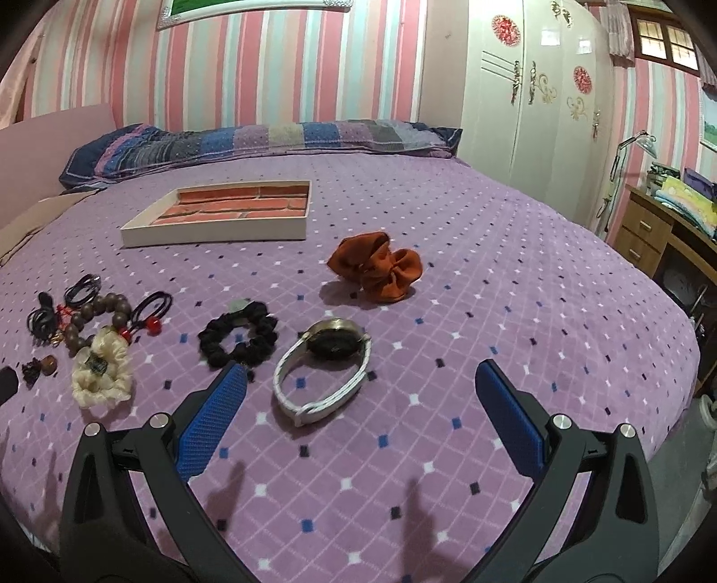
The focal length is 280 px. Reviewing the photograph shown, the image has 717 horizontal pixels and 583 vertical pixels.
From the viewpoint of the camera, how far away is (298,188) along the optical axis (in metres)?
0.568

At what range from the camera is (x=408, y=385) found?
0.190m

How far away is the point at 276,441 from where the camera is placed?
15.2cm

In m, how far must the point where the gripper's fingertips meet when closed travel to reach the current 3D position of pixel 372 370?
0.076

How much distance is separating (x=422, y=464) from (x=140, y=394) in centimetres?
20.9

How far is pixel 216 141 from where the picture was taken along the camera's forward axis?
1015mm

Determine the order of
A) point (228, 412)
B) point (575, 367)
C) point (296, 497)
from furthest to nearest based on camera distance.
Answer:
1. point (575, 367)
2. point (296, 497)
3. point (228, 412)

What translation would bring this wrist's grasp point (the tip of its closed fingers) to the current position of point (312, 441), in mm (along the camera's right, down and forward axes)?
(-30, 63, 26)

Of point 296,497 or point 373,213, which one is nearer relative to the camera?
point 296,497

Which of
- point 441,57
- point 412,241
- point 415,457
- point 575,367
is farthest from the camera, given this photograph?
point 441,57

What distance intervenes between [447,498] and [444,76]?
1838 mm

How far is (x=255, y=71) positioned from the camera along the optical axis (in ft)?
4.286

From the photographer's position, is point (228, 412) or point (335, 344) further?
point (335, 344)

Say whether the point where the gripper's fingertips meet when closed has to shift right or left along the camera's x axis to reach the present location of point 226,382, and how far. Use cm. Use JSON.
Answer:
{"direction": "left", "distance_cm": 5.0}

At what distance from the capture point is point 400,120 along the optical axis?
1694 millimetres

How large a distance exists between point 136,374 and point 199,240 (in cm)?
25.1

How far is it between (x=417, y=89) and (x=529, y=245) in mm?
1741

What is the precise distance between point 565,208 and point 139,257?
7.865 feet

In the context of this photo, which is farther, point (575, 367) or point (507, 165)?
point (507, 165)

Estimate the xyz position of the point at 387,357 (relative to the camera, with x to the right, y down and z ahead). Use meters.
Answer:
(0.023, 0.056, 0.209)

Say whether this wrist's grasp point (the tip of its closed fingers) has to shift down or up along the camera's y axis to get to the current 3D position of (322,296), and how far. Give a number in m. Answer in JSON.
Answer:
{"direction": "up", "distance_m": 0.026}

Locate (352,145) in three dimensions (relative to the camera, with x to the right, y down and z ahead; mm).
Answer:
(-23, -648, 1169)

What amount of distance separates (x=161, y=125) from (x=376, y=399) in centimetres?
213.8

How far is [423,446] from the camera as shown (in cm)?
15.6

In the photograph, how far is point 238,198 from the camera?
1.807 ft

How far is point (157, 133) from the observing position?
1.201 m

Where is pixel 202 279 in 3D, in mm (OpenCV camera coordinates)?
(-177, -7, 280)
